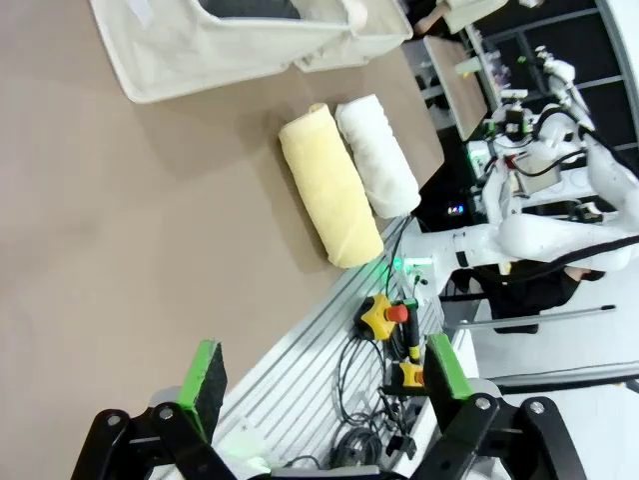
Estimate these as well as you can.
Edge to edge, the yellow towel spans eight centimetres.
Relative to the camera, the yellow towel sits at a depth of forty-five centimetres.
The true length of the yellow towel, not its pixel size, is twenty-one centimetres.
